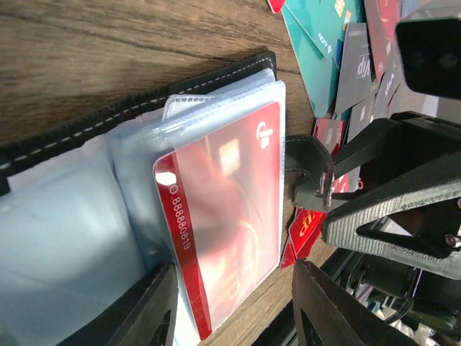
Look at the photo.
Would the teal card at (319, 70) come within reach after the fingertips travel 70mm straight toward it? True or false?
false
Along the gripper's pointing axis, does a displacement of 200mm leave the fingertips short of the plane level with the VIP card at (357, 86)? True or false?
false
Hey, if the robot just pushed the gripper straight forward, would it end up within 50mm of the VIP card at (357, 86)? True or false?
false
